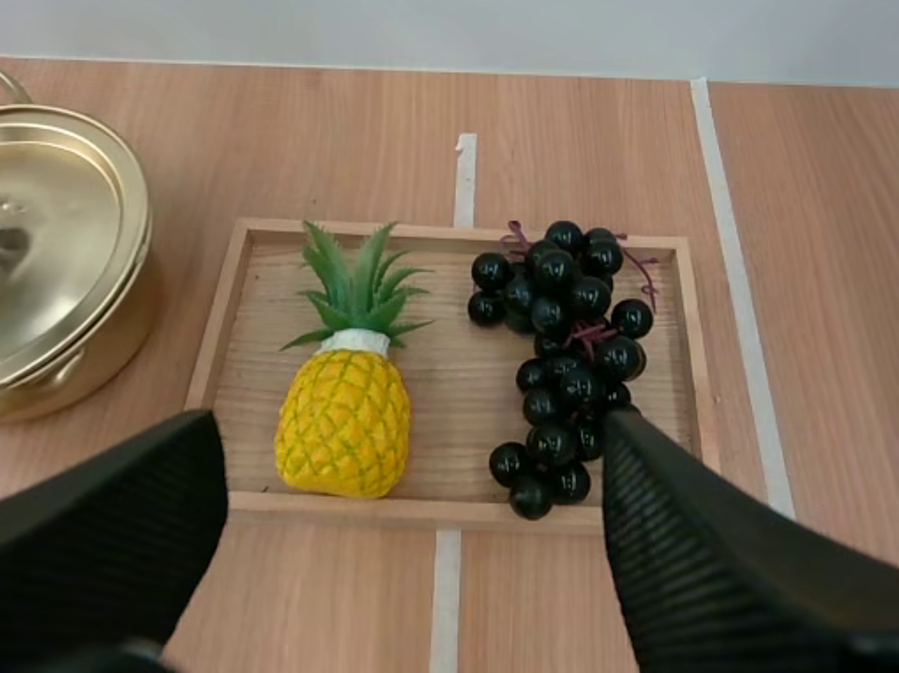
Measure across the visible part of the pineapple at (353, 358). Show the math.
Actual size ≈ 12.3 cm
Opposite edges: (335, 493), (370, 237)
Size in pixels = √((370 - 335)² + (493 - 237)²) = 258 px
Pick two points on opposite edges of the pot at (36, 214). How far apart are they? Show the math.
Actual size ≈ 16.2 cm
Opposite edges: (38, 106), (38, 415)
Size in pixels = 415 - 106 = 309 px
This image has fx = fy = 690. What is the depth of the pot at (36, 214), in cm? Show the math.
Depth = focal length × actual size / size in pixels = 690 × 16.2 / 309 = 36.2 cm
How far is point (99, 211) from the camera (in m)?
0.335
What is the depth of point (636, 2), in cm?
43.7
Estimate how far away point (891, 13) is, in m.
0.439
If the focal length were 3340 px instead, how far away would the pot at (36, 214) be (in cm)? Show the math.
Depth = focal length × actual size / size in pixels = 3340 × 16.2 / 309 = 175.1 cm
